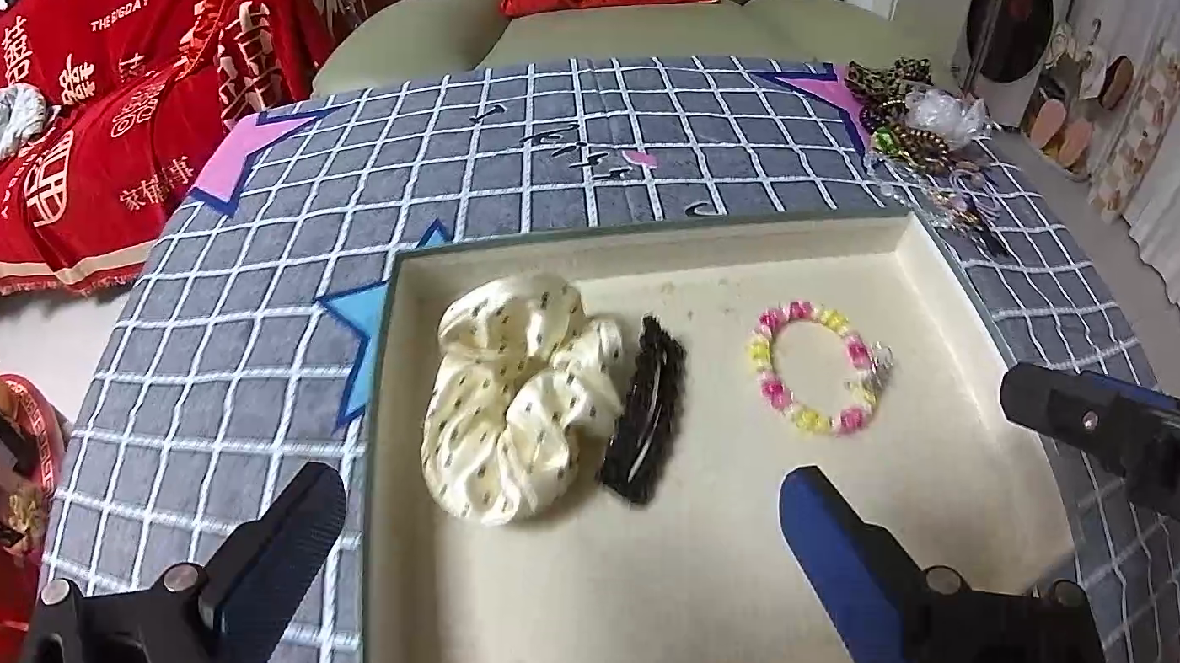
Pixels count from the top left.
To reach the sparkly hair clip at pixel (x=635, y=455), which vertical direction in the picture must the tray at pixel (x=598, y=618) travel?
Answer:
up
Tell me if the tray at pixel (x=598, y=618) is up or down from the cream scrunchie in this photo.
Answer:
down
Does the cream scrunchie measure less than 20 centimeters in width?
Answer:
yep
